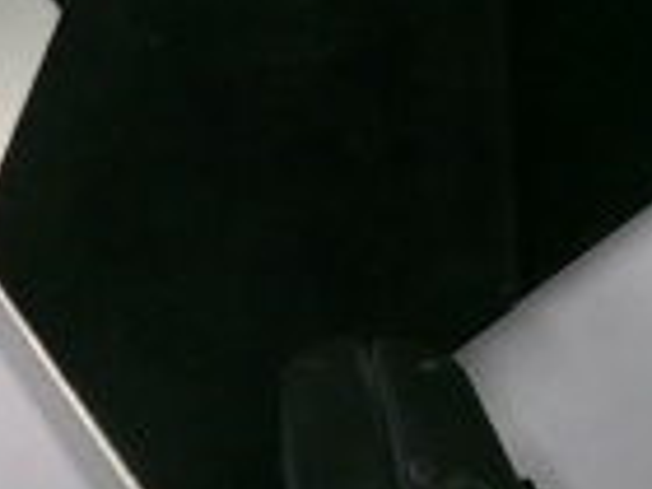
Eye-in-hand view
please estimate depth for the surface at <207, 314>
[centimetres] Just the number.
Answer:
12.1
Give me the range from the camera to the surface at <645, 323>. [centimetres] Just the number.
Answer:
12.8
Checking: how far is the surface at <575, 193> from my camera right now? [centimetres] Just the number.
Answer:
13.3
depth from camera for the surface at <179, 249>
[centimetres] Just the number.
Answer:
13.1
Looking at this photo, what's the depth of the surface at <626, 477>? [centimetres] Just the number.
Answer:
12.1
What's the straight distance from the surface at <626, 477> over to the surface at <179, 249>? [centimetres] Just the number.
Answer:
6.2
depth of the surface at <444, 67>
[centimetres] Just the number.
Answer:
14.1
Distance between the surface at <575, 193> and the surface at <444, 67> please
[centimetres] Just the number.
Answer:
2.5
